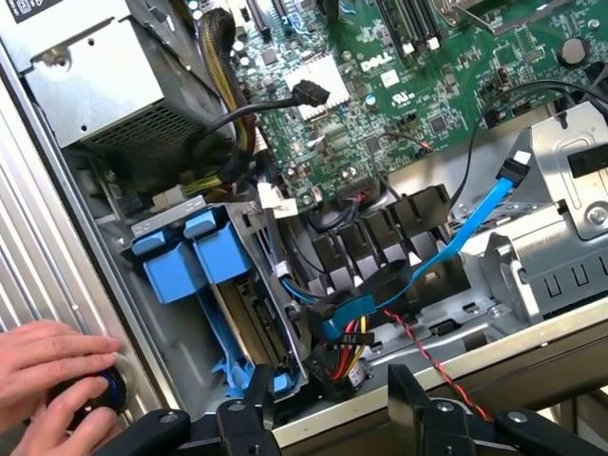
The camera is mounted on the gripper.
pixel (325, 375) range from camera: 207 mm
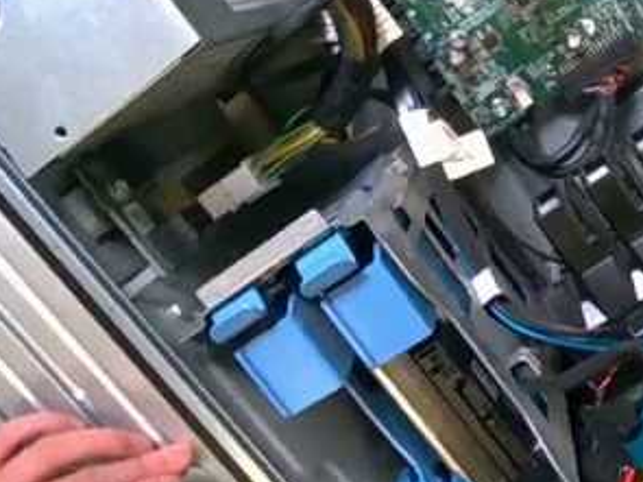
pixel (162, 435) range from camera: 467 mm
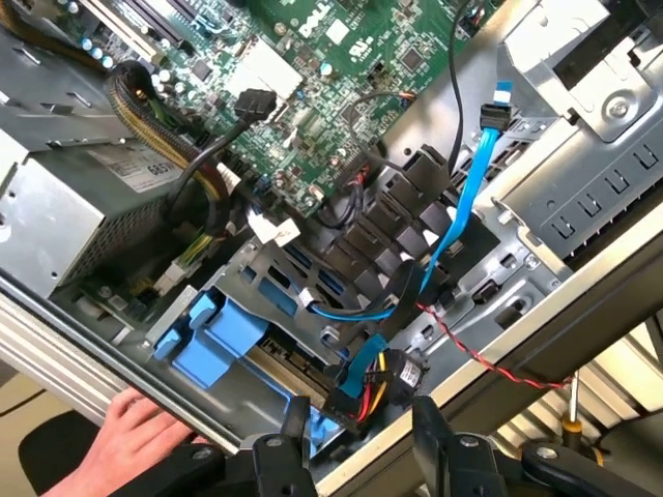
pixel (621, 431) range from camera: 419 mm
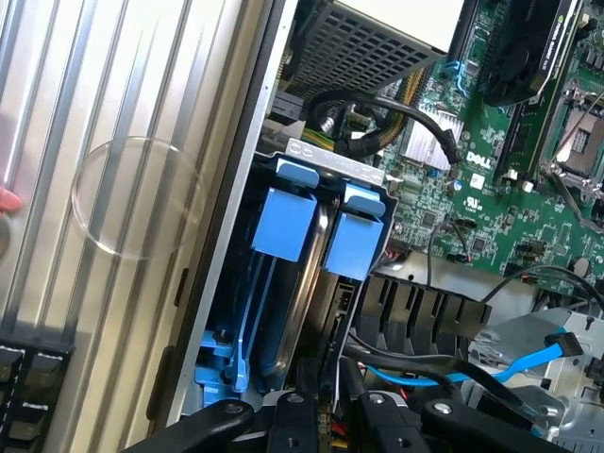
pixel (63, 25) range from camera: 260 mm
